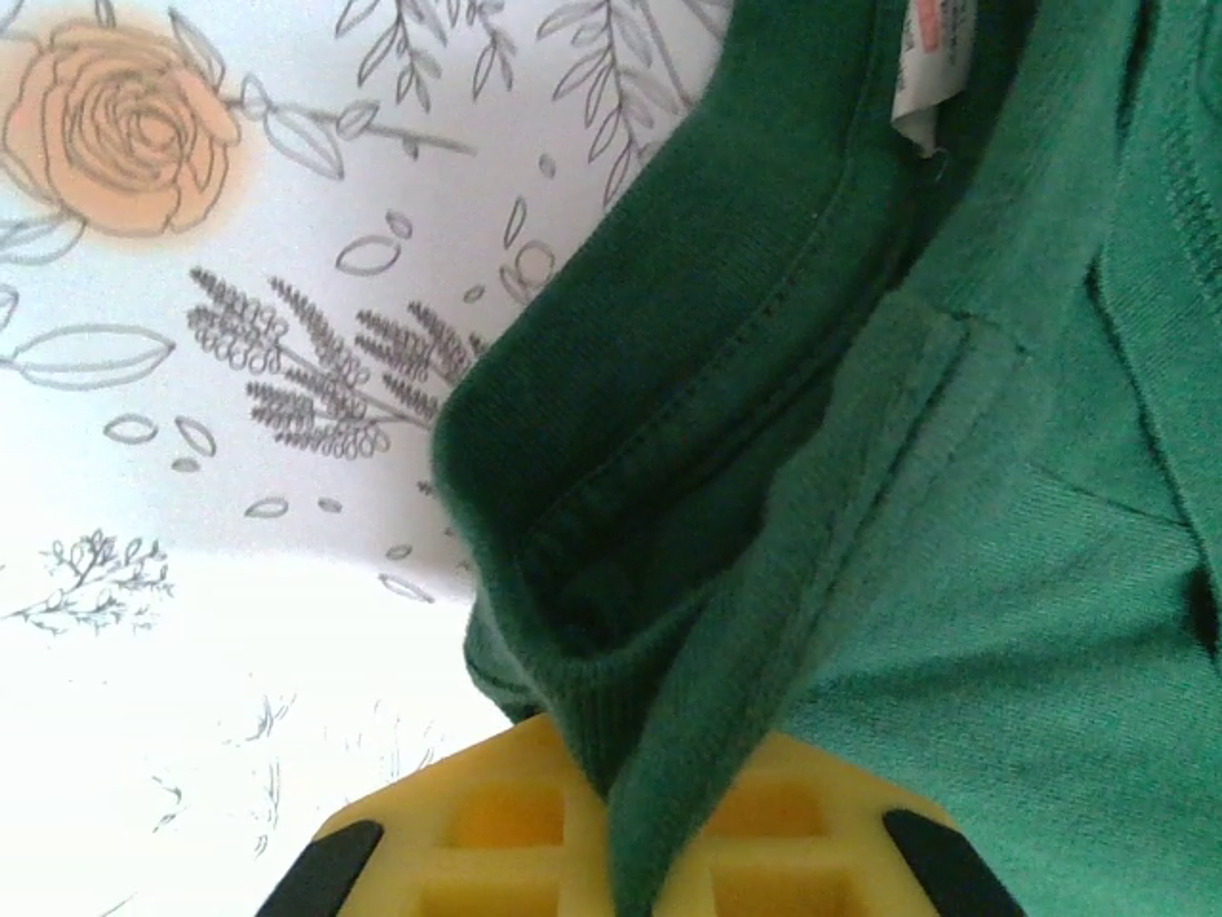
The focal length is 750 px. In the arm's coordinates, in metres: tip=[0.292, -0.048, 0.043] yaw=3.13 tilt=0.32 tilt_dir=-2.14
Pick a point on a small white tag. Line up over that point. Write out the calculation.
Small white tag: pixel (927, 90)
Going straight down, the gripper lands at: (598, 635)
Error right in the picture: about 0.050 m
Error up in the picture: about 0.084 m
Picture right, in the arm's axes = (cos(yaw), sin(yaw)) = (cos(3.13), sin(3.13)) = (-1.000, 0.012)
Picture up, in the arm's axes = (-sin(yaw), cos(yaw)) = (-0.012, -1.000)
Move = error right * picture right + error up * picture up = 0.050 * (-1.000, 0.012) + 0.084 * (-0.012, -1.000) = (-0.051, -0.083) m
New position = tip + move = (0.292, -0.048) + (-0.051, -0.083) = (0.241, -0.131) m
Length of the move = sqrt((-0.051)^2 + (-0.083)^2) = 0.097 m
Lined up already (within 0.02 m)? 0.097 >= 0.02, so no
